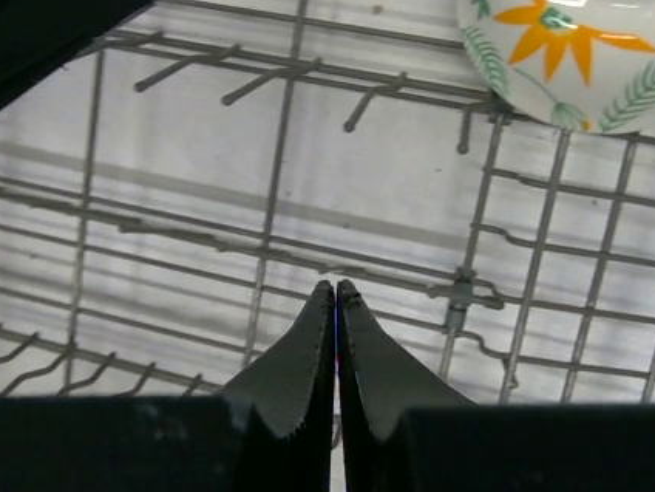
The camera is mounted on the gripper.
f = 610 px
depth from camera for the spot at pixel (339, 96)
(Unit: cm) Approximately 33.6 cm.
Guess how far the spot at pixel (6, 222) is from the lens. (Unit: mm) Approximately 383 mm.
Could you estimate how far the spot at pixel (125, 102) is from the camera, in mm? Approximately 352 mm.
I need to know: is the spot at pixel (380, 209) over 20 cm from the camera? Yes.
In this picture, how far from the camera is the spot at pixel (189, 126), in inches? Approximately 13.8 in.
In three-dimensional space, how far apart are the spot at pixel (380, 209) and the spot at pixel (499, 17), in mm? Approximately 140 mm.
